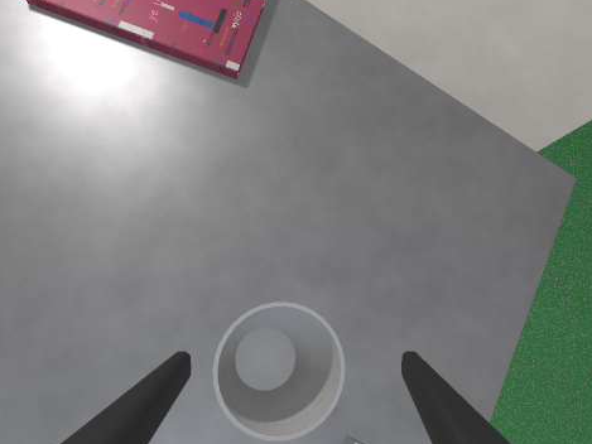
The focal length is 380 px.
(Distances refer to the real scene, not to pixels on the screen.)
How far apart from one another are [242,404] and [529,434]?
151.6 cm

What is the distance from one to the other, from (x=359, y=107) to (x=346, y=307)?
230 mm

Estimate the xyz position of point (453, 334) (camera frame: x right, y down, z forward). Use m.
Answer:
(0.168, 0.121, 0.395)

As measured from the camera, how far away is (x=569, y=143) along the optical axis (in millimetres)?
1729

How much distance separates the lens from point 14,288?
339 millimetres

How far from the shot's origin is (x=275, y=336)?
14.17 inches

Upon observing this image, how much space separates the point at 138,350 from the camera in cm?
34.1

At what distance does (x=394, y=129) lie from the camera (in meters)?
0.45

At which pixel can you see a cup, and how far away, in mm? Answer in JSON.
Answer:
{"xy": [278, 371], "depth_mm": 351}

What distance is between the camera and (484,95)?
612 millimetres

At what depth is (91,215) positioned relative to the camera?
1.204 feet

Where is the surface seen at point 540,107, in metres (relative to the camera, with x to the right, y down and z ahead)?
(0.370, -0.170, 0.577)

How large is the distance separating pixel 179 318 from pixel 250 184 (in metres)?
0.15

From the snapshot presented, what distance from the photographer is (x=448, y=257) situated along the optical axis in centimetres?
41.8
